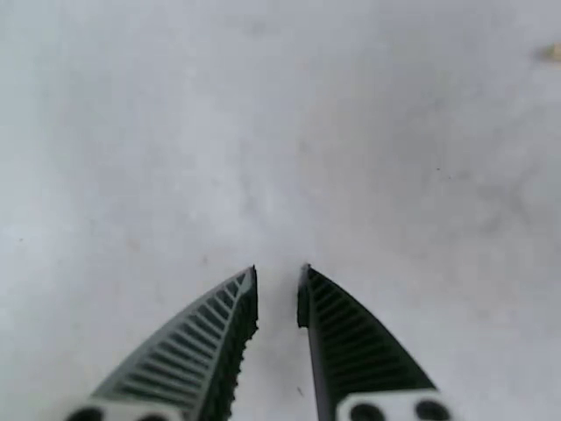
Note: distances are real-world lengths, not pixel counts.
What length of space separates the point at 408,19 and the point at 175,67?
0.10 m

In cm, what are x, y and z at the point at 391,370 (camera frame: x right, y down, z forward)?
(2.3, 3.3, 8.3)

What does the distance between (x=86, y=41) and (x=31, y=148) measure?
0.181 feet

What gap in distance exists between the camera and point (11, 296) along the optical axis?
0.631ft

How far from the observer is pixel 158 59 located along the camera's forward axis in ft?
0.56

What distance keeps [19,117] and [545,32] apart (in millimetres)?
217

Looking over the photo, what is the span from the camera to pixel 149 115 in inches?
6.79

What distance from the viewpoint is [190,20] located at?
16.5 cm

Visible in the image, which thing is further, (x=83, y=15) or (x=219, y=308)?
(x=83, y=15)

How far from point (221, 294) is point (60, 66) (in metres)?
0.14

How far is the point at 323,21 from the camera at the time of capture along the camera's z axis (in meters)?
0.15

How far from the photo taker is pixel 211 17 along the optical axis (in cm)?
16.3

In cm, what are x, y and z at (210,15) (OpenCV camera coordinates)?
(-2.9, -8.0, 16.4)

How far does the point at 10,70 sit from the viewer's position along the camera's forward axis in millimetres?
188

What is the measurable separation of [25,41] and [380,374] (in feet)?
0.69

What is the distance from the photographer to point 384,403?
74 millimetres

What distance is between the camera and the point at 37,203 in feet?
0.61

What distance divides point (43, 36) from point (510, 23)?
0.20m

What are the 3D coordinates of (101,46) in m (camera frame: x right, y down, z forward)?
(-0.080, -0.073, 0.178)

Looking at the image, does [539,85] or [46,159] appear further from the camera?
[46,159]
